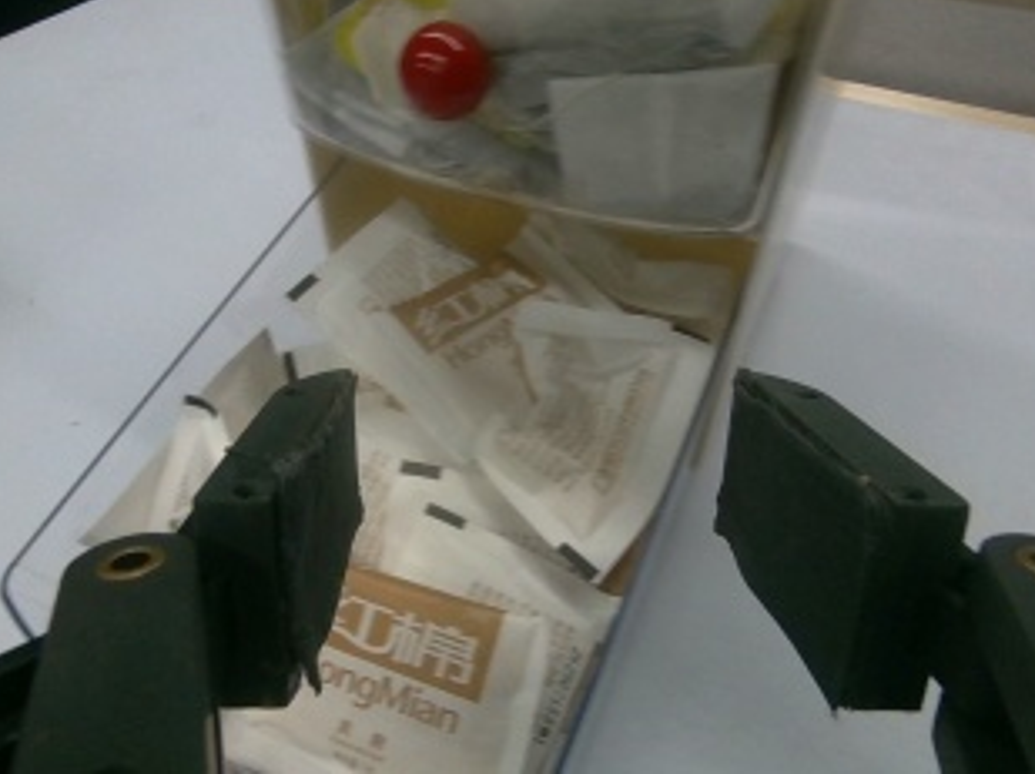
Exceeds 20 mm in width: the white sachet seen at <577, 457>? Yep.
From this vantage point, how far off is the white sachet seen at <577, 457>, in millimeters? Roughly 166 mm from the viewpoint.
